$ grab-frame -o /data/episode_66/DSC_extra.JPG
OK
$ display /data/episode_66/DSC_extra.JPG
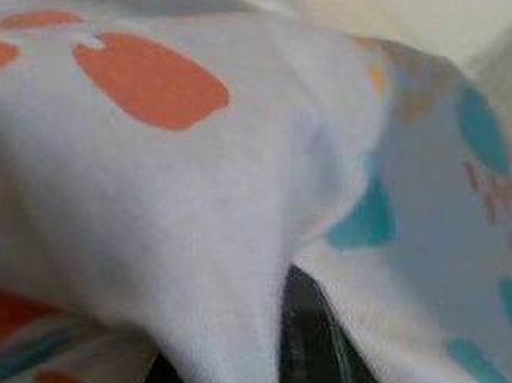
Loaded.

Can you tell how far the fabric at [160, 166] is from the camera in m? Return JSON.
{"value_m": 0.073}
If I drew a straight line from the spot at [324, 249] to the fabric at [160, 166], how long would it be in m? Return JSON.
{"value_m": 0.055}
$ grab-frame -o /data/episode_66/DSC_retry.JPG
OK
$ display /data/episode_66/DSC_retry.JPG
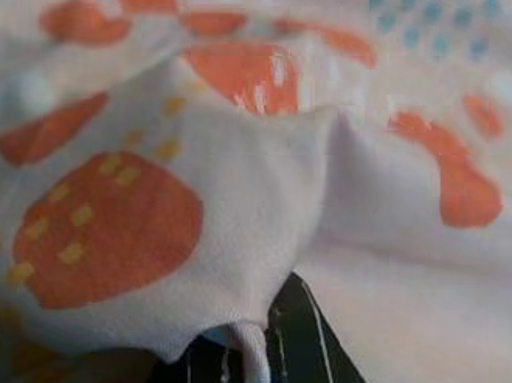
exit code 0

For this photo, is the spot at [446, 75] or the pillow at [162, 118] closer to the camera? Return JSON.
{"value": "pillow at [162, 118]"}
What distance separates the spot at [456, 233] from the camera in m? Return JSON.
{"value_m": 0.122}
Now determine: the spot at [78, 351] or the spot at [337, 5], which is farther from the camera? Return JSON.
{"value": "spot at [337, 5]"}
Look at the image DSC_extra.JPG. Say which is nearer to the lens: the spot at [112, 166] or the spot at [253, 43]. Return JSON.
{"value": "spot at [112, 166]"}
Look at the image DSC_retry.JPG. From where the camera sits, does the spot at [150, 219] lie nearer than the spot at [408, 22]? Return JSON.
{"value": true}
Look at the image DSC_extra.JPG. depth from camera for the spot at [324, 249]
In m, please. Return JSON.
{"value_m": 0.121}
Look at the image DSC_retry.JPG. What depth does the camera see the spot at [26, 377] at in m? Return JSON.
{"value_m": 0.099}
